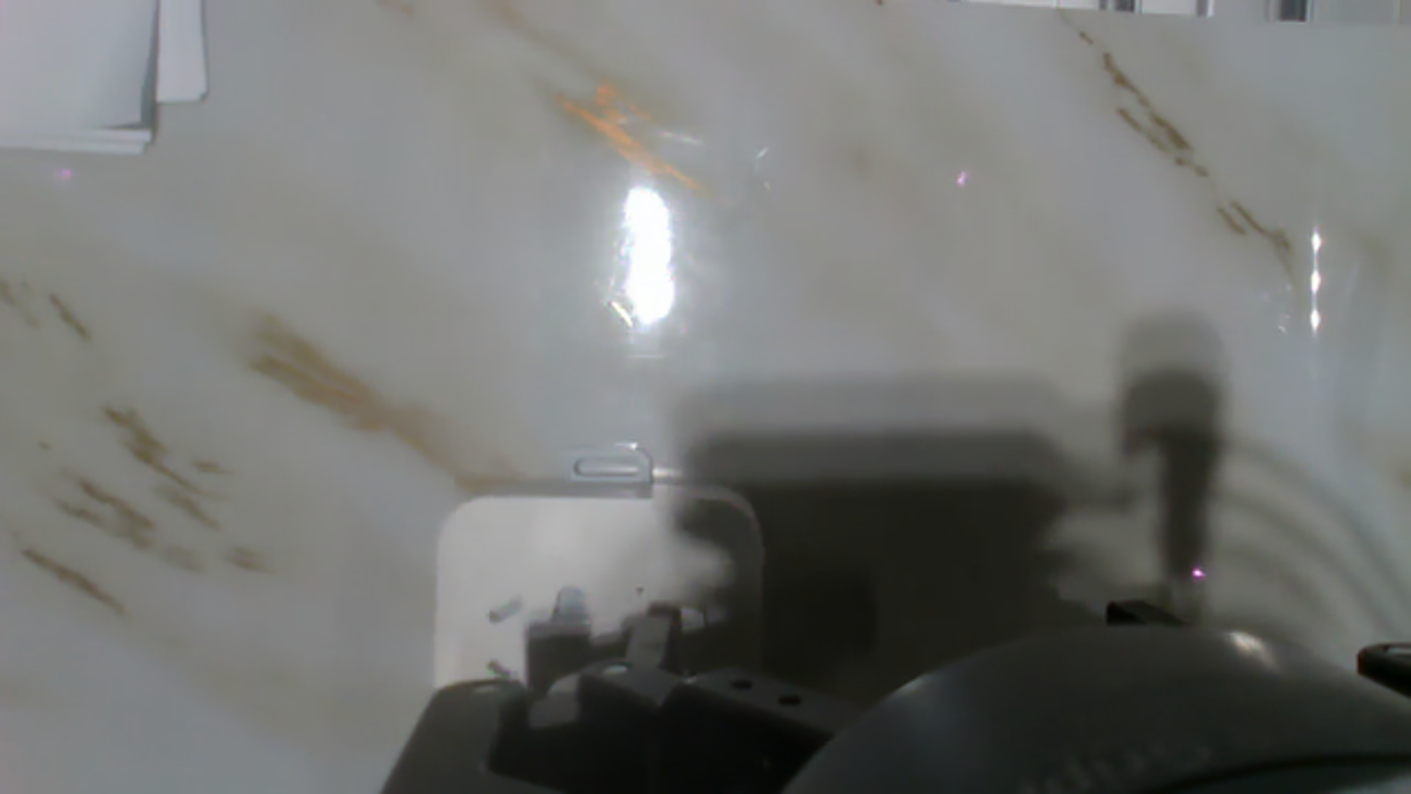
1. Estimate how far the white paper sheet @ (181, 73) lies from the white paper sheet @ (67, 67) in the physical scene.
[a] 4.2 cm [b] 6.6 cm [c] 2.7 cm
c
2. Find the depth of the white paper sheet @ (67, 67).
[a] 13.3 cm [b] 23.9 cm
b
